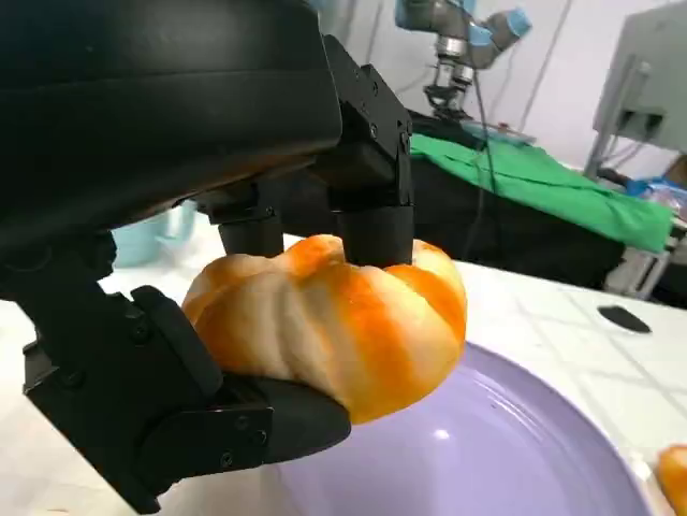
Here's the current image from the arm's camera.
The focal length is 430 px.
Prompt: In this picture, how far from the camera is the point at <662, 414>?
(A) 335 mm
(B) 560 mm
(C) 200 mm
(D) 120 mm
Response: (A) 335 mm

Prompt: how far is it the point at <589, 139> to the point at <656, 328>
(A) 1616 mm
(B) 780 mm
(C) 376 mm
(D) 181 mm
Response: (A) 1616 mm

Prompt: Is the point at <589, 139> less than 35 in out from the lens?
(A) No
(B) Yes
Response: (A) No

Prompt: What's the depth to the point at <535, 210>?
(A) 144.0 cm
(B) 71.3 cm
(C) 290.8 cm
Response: (B) 71.3 cm

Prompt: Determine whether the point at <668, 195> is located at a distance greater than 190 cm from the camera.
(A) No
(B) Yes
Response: (A) No

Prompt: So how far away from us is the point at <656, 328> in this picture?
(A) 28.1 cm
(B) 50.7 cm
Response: (B) 50.7 cm

